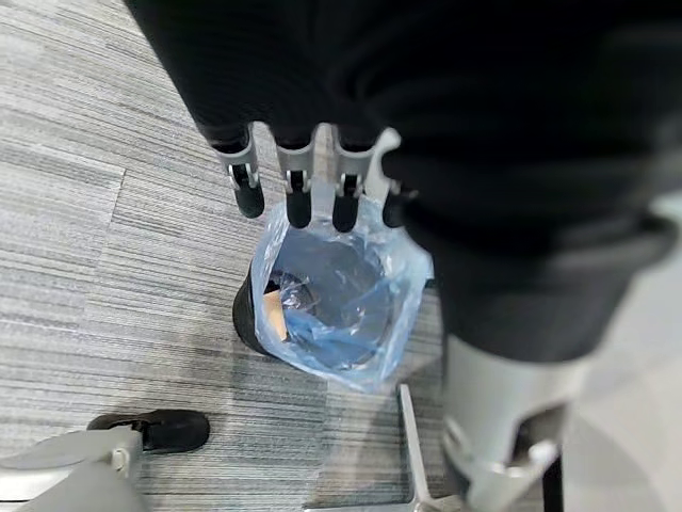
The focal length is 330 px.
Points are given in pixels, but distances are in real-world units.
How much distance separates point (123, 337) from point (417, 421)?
0.580m

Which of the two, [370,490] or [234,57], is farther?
[370,490]

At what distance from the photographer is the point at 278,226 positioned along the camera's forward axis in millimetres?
392

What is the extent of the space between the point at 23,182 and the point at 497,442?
719 mm

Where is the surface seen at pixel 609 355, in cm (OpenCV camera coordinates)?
(62.2, 19.1, 80.0)

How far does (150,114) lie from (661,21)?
739 millimetres

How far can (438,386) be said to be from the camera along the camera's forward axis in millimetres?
754

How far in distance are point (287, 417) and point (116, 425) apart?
26.5 cm

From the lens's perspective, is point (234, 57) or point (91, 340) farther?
point (91, 340)

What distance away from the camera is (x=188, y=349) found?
56.9 cm

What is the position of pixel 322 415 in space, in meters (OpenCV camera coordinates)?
(-0.052, 0.271, 0.647)

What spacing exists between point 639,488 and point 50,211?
3.961ft

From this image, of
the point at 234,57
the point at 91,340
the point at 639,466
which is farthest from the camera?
the point at 639,466

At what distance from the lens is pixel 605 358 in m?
0.807

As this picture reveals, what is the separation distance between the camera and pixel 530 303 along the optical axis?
0.198 ft

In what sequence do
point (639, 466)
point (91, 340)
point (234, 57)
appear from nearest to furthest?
point (234, 57)
point (91, 340)
point (639, 466)

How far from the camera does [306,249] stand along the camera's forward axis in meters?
0.564

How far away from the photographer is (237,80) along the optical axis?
3.03 inches

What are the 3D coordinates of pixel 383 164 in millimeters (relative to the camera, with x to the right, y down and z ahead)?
(7, -24, 71)

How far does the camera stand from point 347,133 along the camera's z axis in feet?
0.351

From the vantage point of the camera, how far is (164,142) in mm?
605
